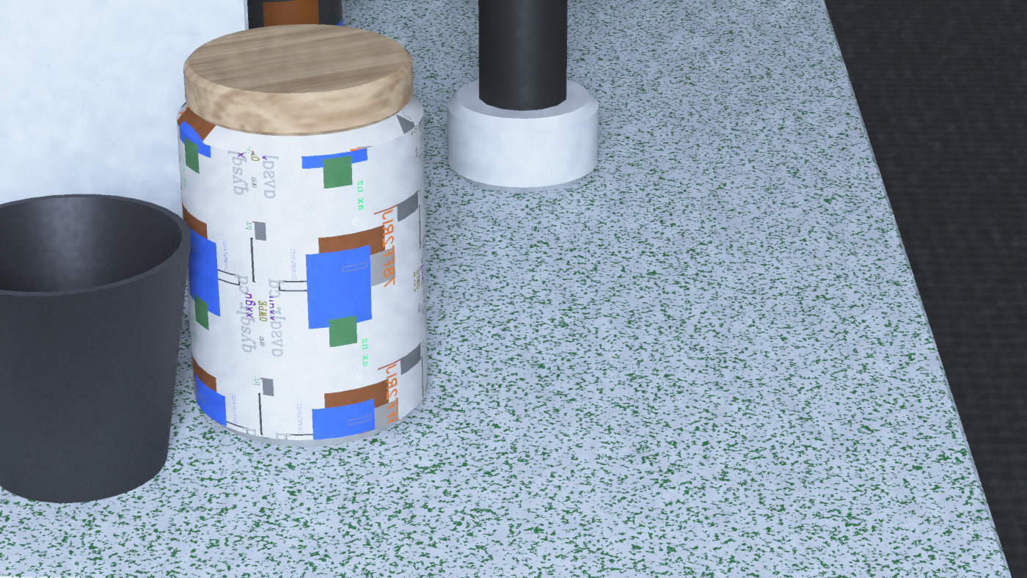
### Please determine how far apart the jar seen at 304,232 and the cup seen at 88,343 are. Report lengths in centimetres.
~8.1 centimeters

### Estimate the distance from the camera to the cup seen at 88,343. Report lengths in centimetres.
~72.2 centimeters

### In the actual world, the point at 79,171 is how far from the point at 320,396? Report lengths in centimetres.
~21.2 centimeters

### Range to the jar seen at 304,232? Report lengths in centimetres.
~75.1 centimeters

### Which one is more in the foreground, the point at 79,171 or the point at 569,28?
the point at 79,171

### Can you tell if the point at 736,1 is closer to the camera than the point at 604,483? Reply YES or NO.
NO

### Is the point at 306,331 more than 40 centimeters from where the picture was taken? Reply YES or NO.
YES

